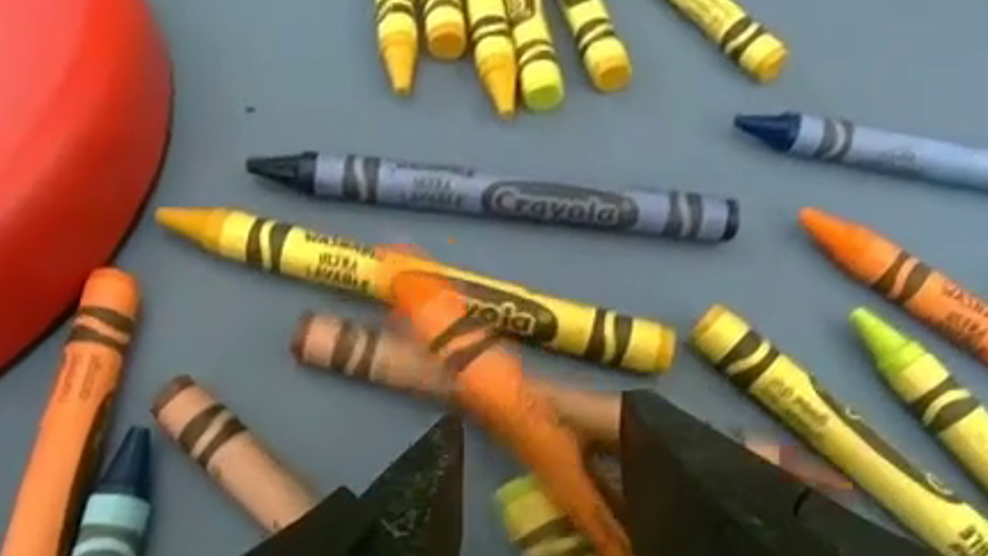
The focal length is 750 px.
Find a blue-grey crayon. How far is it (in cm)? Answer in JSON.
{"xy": [456, 189], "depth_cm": 13.8}
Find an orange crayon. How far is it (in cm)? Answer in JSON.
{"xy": [72, 423], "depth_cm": 11.0}
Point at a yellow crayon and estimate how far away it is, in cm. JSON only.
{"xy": [940, 518], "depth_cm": 11.3}
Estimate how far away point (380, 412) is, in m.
0.121
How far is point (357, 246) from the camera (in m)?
0.129
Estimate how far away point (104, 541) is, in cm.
10.2
